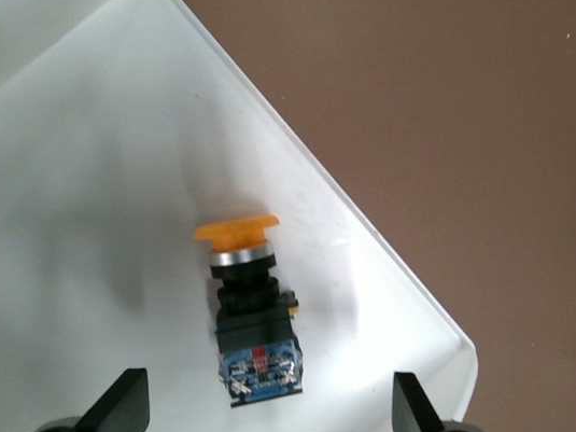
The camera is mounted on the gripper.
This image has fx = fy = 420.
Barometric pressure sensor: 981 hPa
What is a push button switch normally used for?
It is pressed by hand to turn an electrical circuit or machine on or off.
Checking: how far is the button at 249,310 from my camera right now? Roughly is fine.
185 mm.
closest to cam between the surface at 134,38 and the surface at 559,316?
The surface at 134,38.
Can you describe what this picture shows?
A push button switch with an orange head lies in a white tray on a brown surface, with two dark gripper fingertips at the bottom edge.
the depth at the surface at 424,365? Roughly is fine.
214 mm.
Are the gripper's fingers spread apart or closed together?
Spread apart
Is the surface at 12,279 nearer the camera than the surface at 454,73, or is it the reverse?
The surface at 12,279.
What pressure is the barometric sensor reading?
981 hPa
